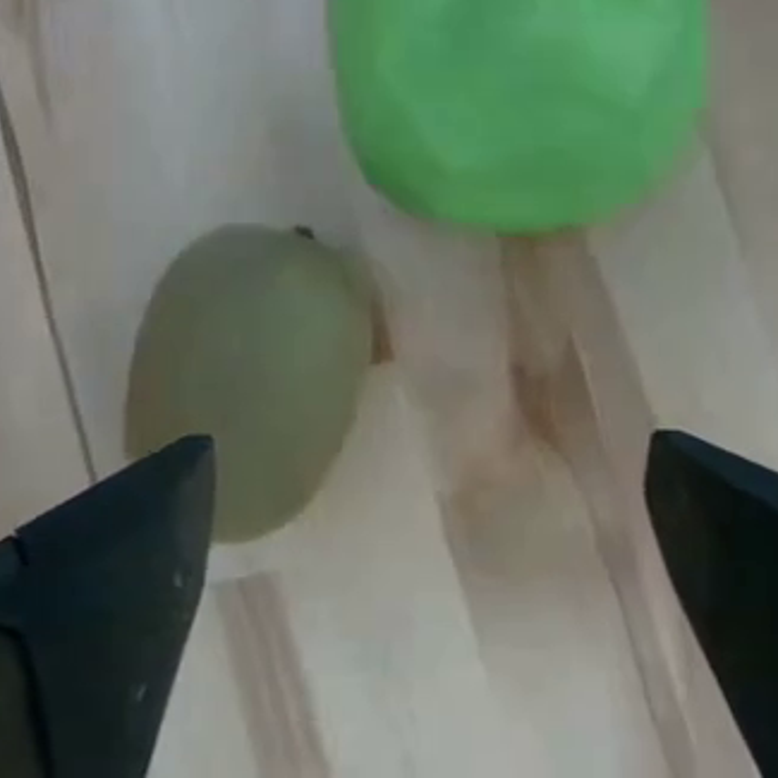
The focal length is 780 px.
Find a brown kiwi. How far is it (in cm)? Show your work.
Location: (250, 362)
Opposite edges: (134, 348), (352, 411)
Size in the image = sqrt((352 - 134)^2 + (411 - 348)^2) = 227 px
Actual size ≈ 5.1 cm
Distance from the camera = focal length * actual size / size in the image = 780 * 5.1 / 227 = 17.5 cm
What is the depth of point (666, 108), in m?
0.135
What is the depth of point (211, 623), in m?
0.204
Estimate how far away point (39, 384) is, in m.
0.211
